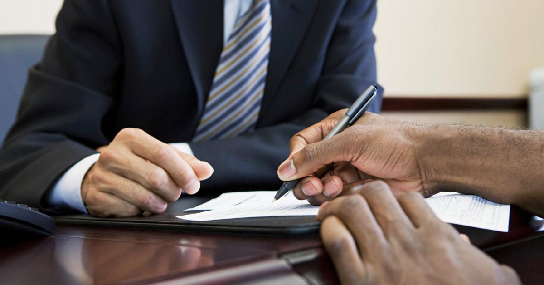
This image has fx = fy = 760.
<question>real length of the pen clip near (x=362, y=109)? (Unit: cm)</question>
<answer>4.0 centimetres</answer>
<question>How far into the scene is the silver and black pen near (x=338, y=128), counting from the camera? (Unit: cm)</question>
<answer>66.2 centimetres</answer>
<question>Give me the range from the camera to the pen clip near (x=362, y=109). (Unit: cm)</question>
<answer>67.2 centimetres</answer>
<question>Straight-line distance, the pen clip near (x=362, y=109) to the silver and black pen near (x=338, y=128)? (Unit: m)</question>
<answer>0.030 metres</answer>
